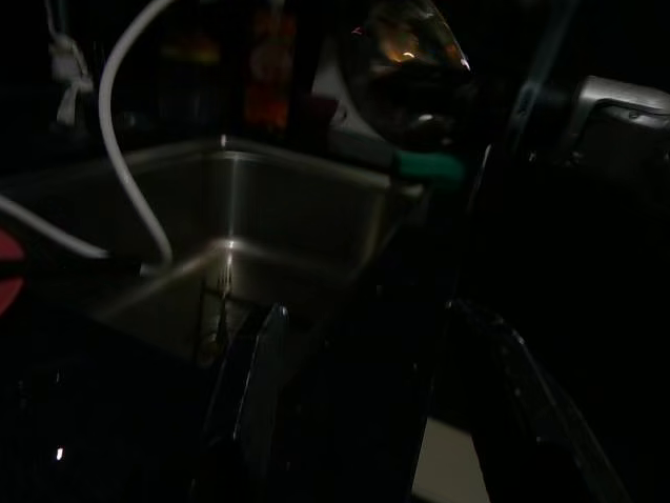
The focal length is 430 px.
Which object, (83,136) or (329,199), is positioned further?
(329,199)

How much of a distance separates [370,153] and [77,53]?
439 millimetres

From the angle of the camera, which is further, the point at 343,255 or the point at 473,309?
the point at 343,255

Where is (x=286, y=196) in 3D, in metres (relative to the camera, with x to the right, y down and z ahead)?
(-0.081, -0.092, 0.712)

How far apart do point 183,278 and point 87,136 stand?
235mm

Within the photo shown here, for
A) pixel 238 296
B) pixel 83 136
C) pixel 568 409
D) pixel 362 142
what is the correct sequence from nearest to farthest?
pixel 568 409, pixel 83 136, pixel 238 296, pixel 362 142

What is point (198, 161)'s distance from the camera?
66.9cm

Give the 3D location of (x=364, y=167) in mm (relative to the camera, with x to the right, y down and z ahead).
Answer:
(46, -134, 689)

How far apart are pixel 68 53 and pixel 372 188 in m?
0.427

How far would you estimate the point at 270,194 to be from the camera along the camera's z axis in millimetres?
718

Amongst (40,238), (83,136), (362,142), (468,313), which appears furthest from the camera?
(362,142)

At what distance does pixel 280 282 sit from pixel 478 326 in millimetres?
621

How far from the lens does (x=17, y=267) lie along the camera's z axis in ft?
0.809

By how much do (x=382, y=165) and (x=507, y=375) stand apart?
2.093ft

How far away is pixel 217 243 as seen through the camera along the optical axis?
0.736 m

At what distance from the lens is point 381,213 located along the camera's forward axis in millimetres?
675

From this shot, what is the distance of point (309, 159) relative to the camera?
0.704 m

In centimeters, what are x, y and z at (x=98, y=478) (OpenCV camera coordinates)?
(-8.9, 8.5, 16.2)

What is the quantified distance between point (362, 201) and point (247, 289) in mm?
226

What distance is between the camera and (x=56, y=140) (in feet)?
1.654

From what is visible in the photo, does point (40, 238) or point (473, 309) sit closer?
point (473, 309)

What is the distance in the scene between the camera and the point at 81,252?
0.450 meters

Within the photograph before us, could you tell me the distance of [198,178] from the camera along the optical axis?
674 mm
